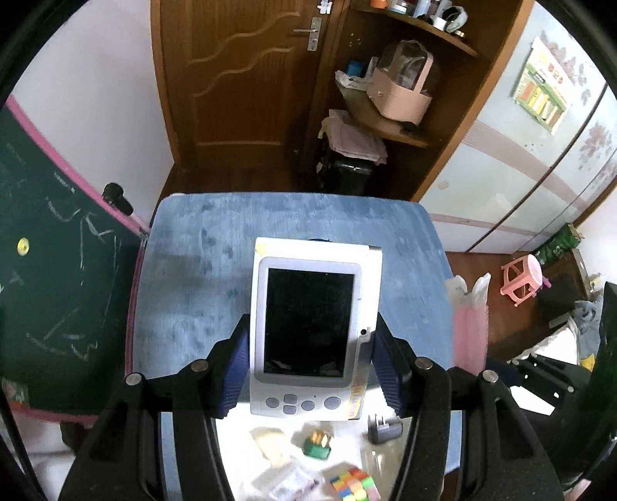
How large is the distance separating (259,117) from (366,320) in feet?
4.45

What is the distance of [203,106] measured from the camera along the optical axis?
1.01m

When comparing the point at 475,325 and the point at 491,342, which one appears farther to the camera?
the point at 491,342

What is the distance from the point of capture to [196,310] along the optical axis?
1.186 ft

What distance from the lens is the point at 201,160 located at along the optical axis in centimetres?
133.9

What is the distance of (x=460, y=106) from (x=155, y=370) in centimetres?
101.4

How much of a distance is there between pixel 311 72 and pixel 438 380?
1284mm

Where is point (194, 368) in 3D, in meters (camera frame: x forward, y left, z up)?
(0.071, 0.041, -0.039)

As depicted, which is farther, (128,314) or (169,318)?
(128,314)

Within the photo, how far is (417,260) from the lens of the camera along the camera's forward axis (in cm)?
48.3

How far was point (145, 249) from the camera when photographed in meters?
0.39

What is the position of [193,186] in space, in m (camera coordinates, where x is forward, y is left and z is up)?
(1.287, 0.708, 0.437)

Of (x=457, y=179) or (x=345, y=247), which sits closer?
(x=345, y=247)

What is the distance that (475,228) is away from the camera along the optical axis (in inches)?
45.19

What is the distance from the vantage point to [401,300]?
0.43 metres

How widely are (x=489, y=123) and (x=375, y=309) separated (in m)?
0.88

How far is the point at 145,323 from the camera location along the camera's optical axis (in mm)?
330

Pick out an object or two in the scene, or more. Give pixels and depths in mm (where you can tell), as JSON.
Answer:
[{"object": "pink basket", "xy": [401, 92], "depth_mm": 617}, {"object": "blue table", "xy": [192, 269], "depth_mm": 393}, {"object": "black plug adapter", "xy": [383, 429], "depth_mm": 291}, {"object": "pink stool", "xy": [520, 279]}, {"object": "colourful cube", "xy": [353, 483]}, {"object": "green chalkboard", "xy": [58, 269]}]
